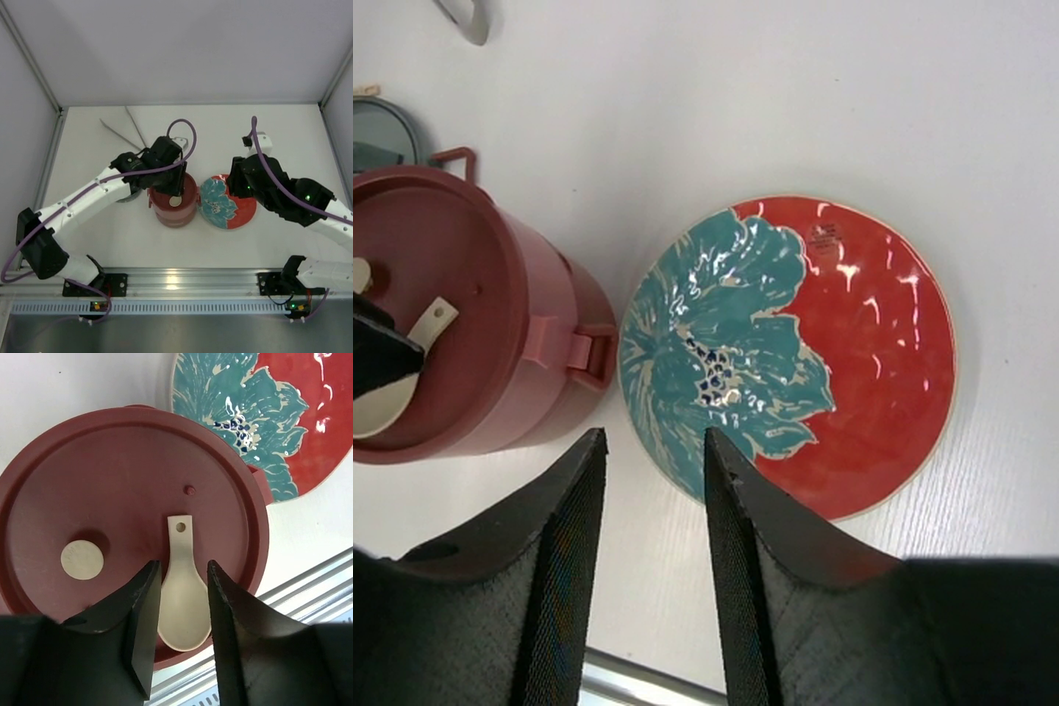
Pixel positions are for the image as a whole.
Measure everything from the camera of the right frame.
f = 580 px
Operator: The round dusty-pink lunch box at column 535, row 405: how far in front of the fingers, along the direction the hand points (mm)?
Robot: Roughly 94 millimetres ahead of the tips.
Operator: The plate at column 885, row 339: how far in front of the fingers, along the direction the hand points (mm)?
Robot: Roughly 163 millimetres ahead of the tips.
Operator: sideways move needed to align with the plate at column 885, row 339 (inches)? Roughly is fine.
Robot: Estimate: 6 inches to the right.
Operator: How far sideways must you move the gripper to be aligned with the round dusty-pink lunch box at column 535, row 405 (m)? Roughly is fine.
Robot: Estimate: 0.06 metres to the left.
